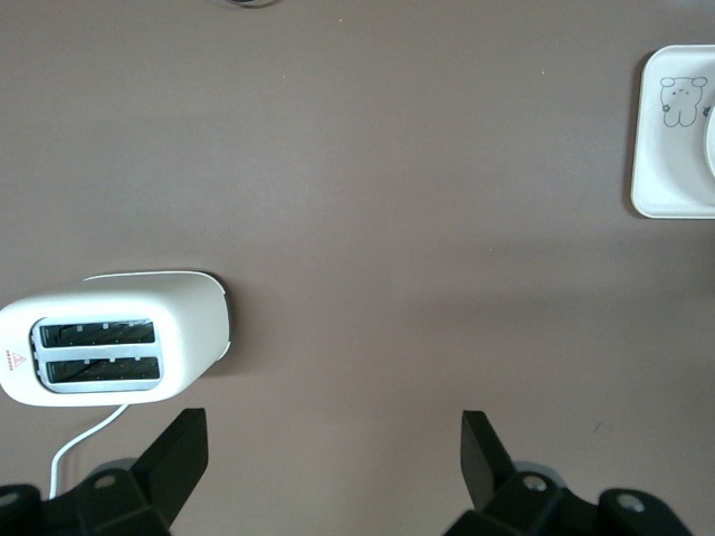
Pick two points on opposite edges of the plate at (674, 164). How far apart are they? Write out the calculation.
Physical size ≈ 22.1 cm
Edge pixels: (673, 46), (673, 217)
Size in pixels = 217 - 46 = 171 px
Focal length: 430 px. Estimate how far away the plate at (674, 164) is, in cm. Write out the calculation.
Distance from the camera = focal length * physical size / size in pixels = 430 * 22.1 / 171 = 55.6 cm
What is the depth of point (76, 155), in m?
0.60
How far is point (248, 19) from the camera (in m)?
0.57
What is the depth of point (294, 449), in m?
0.66
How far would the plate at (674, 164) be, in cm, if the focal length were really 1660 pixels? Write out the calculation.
Distance from the camera = focal length * physical size / size in pixels = 1660 * 22.1 / 171 = 214.5 cm
